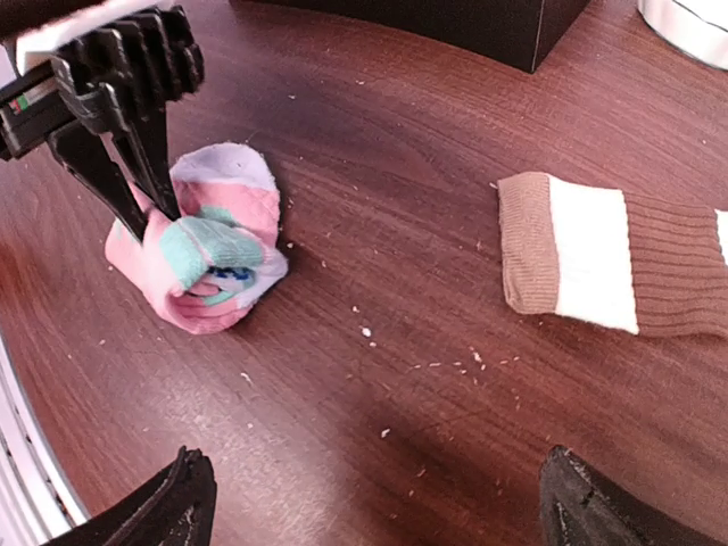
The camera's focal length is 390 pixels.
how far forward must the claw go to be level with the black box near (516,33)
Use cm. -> 17.9 centimetres
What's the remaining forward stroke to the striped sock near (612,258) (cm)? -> 8.5 centimetres
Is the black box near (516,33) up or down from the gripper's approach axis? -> up
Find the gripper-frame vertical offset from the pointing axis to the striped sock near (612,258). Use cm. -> 2.9 centimetres up
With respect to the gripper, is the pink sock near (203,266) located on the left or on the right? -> left
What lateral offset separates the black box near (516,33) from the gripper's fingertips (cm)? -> 9.0 centimetres right
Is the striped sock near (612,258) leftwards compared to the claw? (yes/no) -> no
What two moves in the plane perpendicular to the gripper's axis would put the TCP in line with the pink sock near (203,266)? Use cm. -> 6.6 centimetres left / 3.2 centimetres up
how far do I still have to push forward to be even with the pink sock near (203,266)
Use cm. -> 6.6 centimetres
